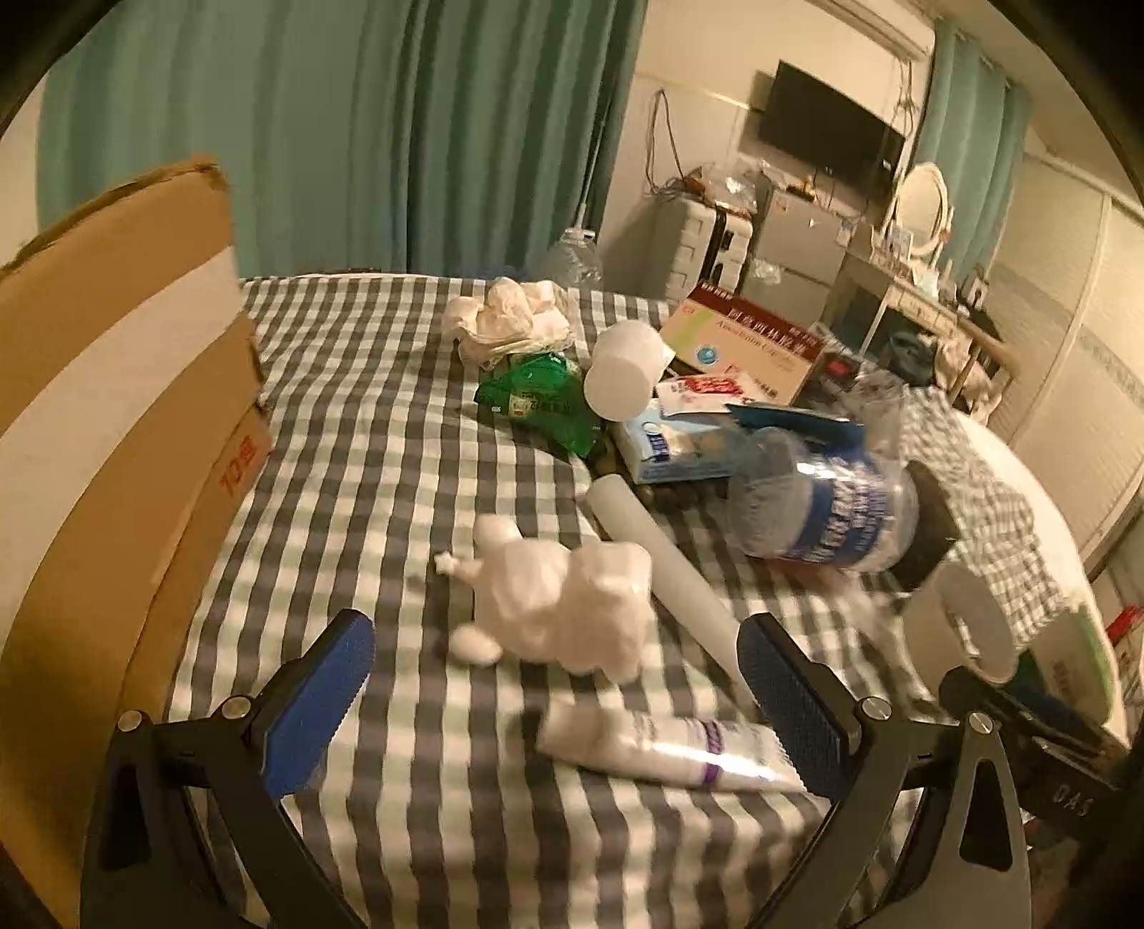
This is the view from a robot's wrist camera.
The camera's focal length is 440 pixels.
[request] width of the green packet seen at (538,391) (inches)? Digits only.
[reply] 2.2
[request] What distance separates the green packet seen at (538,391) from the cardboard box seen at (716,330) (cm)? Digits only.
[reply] 14.3
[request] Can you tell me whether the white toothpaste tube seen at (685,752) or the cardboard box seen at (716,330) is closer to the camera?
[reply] white toothpaste tube
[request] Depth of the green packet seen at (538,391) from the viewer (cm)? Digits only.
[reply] 22.0
